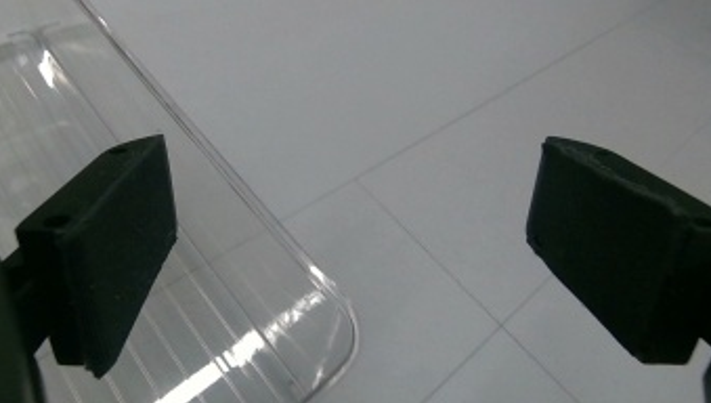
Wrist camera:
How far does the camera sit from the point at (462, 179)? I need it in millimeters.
234 millimeters.
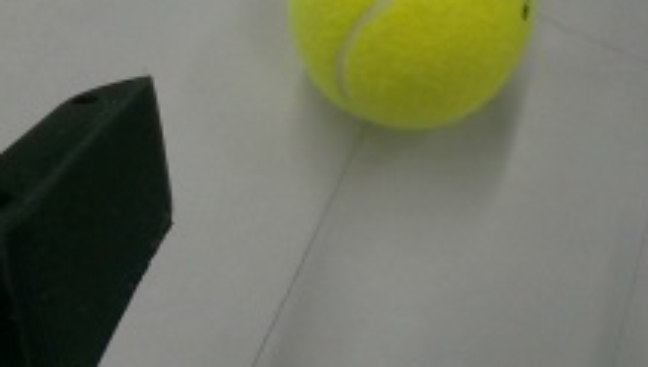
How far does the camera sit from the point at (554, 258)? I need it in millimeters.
186 millimeters.
